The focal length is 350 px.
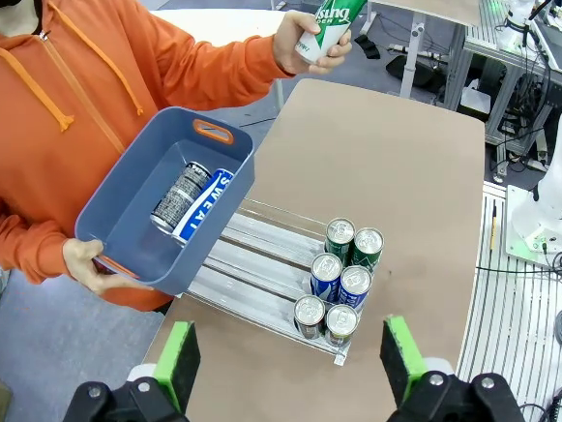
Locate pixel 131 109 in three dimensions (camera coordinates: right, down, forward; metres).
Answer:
(-0.268, -0.181, 0.564)

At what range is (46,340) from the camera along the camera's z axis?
154.5 cm

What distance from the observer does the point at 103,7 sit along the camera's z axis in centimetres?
48.9

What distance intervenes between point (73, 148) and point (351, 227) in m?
0.488

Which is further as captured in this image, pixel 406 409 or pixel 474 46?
pixel 474 46

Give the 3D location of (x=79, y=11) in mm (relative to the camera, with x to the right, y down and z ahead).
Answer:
(-339, -335, 444)

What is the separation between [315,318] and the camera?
1.766 ft

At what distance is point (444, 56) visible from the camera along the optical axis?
249.7 cm

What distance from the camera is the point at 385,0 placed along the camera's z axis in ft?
4.562

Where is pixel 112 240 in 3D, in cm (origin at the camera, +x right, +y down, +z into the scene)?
(-28.7, 4.9, 54.3)

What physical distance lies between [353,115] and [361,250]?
517 mm

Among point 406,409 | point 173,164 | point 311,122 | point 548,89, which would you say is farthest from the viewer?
point 548,89

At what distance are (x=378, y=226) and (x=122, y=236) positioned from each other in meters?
0.533

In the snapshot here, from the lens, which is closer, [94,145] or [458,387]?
[458,387]

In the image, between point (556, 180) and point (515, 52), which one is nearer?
point (556, 180)

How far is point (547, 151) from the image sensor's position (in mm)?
1830

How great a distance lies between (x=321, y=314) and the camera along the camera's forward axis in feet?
1.778

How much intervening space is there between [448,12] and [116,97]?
1530mm

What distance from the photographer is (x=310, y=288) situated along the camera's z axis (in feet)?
2.255

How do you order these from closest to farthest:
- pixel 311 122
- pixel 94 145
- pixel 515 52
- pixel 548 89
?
pixel 94 145, pixel 311 122, pixel 515 52, pixel 548 89

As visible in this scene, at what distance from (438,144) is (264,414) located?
0.790m

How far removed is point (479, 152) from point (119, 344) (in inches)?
68.44

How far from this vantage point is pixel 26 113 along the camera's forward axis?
0.400 meters
